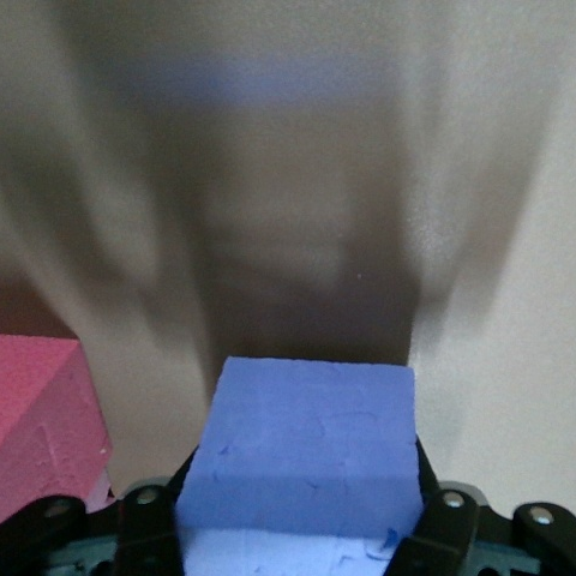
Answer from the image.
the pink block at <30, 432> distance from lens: 0.136 m
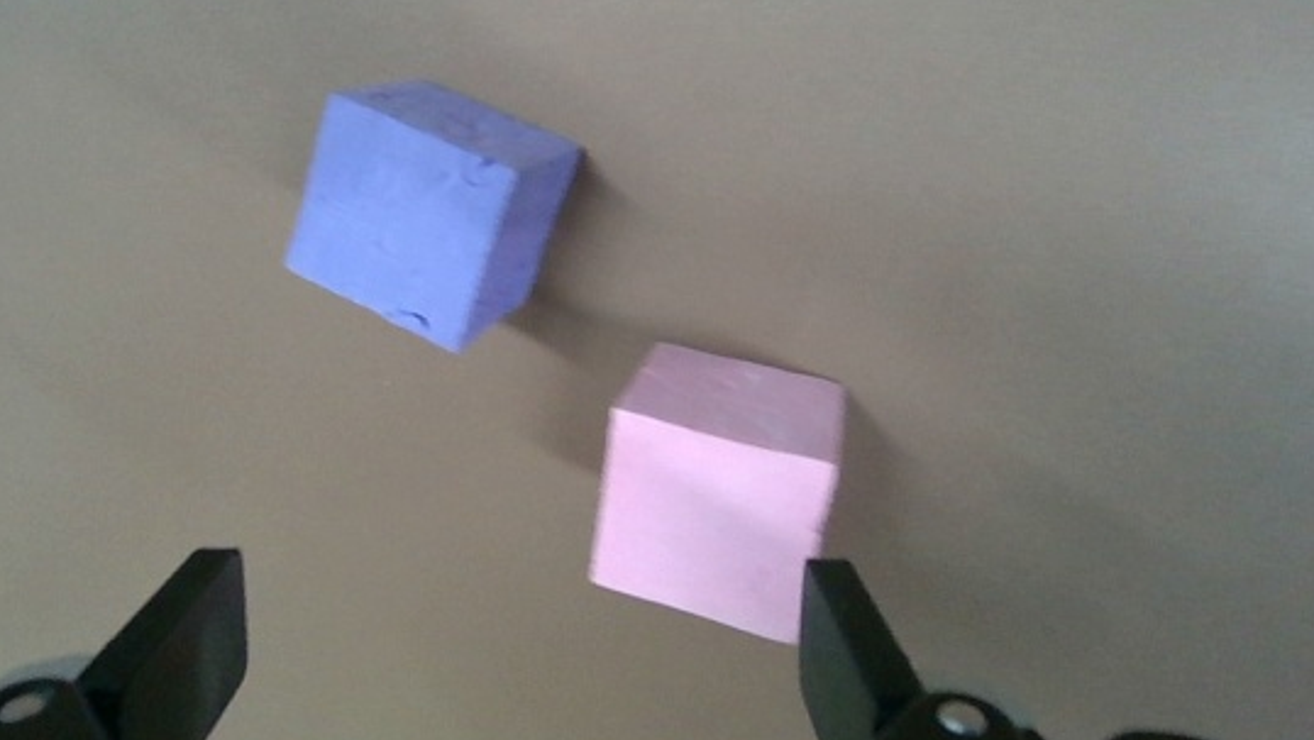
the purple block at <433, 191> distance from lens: 0.271 m
